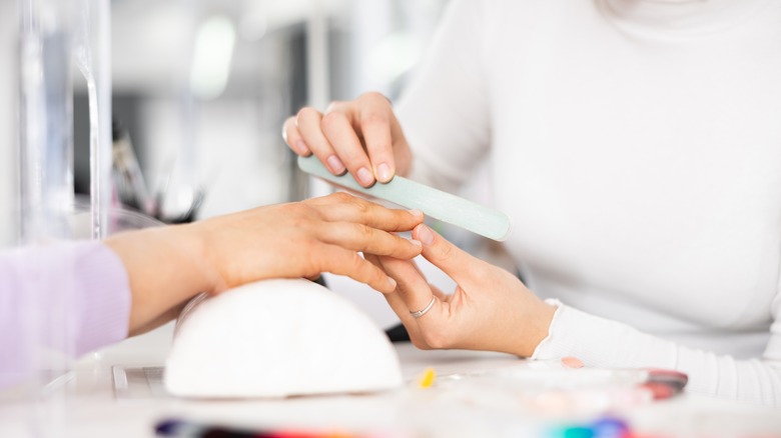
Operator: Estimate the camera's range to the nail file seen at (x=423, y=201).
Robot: Close to 96.8 centimeters.
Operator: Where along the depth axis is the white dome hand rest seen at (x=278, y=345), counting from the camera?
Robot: Estimated at 78.0 centimeters.
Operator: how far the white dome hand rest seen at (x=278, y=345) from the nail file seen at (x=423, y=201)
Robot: Roughly 23.1 centimeters.
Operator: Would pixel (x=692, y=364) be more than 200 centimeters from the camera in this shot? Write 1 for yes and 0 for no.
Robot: 0
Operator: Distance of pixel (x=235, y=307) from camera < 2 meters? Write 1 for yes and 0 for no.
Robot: 1
